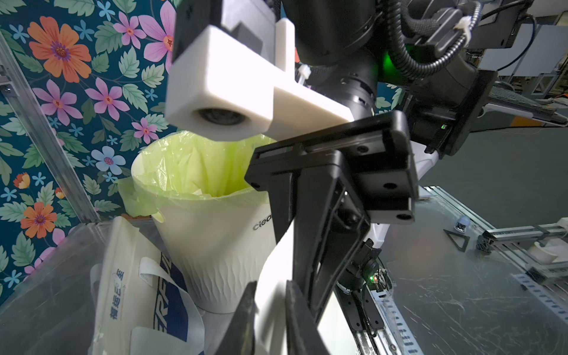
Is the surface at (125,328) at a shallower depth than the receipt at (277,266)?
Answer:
No
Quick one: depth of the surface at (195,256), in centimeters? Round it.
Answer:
32 cm
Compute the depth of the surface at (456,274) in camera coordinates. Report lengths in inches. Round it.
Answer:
20 in
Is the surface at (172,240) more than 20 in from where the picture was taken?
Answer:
No
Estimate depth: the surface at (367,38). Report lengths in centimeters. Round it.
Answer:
14 cm
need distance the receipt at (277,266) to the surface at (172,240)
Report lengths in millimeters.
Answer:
272 mm
